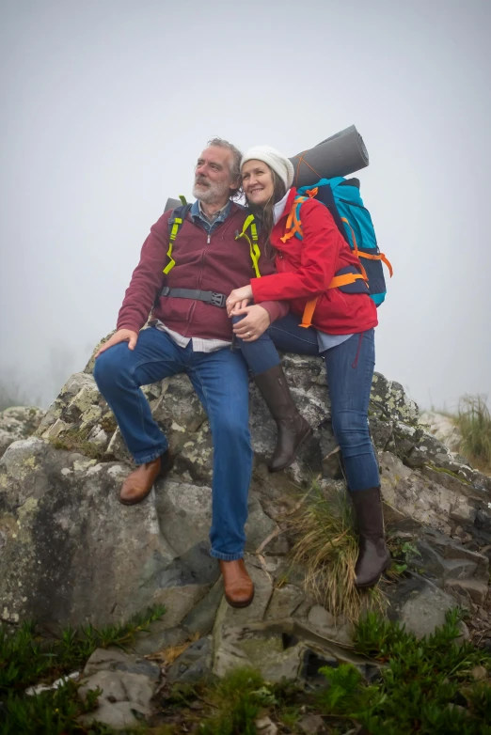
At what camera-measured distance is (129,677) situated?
3.38m

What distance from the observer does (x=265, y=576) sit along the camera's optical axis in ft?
13.7

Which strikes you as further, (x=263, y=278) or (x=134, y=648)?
(x=263, y=278)

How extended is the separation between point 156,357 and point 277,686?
2.84m

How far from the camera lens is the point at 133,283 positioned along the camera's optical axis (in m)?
4.80

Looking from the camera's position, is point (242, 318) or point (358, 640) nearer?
point (358, 640)

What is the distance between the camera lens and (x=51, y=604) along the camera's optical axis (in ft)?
13.2

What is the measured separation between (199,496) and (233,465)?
856mm

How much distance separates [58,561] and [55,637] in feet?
1.92

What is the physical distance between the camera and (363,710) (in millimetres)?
3008

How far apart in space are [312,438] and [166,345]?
1.77 m

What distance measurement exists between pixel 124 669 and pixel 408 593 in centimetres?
240

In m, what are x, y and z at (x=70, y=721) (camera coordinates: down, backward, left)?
(2.15, -2.90, 1.06)

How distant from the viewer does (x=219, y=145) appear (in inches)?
206

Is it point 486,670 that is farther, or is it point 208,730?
point 486,670

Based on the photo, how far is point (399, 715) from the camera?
291 cm

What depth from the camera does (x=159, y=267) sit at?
496 centimetres

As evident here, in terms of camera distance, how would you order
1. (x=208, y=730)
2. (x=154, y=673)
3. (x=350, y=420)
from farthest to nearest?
(x=350, y=420), (x=154, y=673), (x=208, y=730)

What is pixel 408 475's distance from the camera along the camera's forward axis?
5.52 metres

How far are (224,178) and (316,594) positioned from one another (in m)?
4.19

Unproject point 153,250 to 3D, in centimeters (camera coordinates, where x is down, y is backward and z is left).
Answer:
(-122, -498, 95)

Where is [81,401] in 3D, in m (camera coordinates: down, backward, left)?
(0.41, -5.77, 1.97)

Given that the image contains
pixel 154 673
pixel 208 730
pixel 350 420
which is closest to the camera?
pixel 208 730
